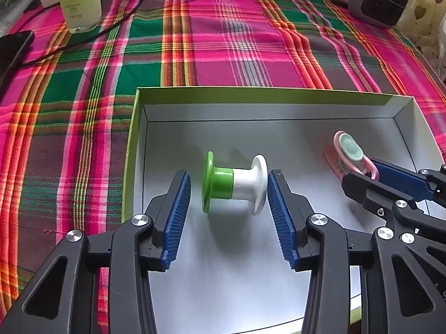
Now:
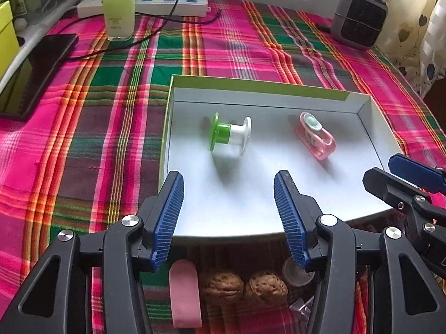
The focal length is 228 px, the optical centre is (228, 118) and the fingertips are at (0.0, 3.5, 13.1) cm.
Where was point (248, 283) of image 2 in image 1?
out of view
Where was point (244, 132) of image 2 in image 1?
[256, 183]
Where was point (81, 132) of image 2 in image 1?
[31, 176]
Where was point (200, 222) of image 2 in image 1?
[191, 318]
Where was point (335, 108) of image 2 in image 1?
[368, 114]
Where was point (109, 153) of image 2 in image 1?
[65, 210]
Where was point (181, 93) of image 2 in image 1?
[154, 112]
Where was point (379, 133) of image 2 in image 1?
[421, 147]
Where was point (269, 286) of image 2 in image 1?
out of view
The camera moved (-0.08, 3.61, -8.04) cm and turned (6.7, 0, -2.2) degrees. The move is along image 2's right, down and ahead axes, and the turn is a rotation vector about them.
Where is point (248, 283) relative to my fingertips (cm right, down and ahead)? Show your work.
Same point in image 1: out of view, so can't triangulate
Depth ≈ 12.0 cm
Right of the camera ≈ 1.3 cm
Down from the camera ≈ 10.7 cm
Offset = (right, down, depth) - fingertips = (1.3, 10.7, 12.0) - (0.0, 3.5, 13.1) = (1.3, 7.2, -1.1) cm
Between the fingers? no
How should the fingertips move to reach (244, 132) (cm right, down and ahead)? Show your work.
Same point in image 1: (256, 183)
Lens distortion: small
With the camera's turn undone = (256, 183) rotated by (-6.7, 0, 2.2) degrees = (254, 214)
Shift in y = 214 - 132 = 82 px
Pixels from centre = 214 - 118 = 96 px
Depth = (focal length × move down - pixels from centre × move ahead) / shift = (228 × 3.61 - 96 × (-8.04)) / 82 = (823.08 - (-771.84)) / 82 = 1594.92 / 82 = 19.5 cm
Right of the camera = (x - centre x) × depth / focal length = (244 - 228) × 19.5 / 228 = 1.4 cm
Down from the camera = (y - centre y) × depth / focal length = (132 - 118) × 19.5 / 228 = 1.2 cm
Offset = (right, down, depth) - fingertips = (1.4, 1.2, 19.5) - (0.0, 3.5, 13.1) = (1.4, -2.3, 6.4) cm
Between the fingers? no
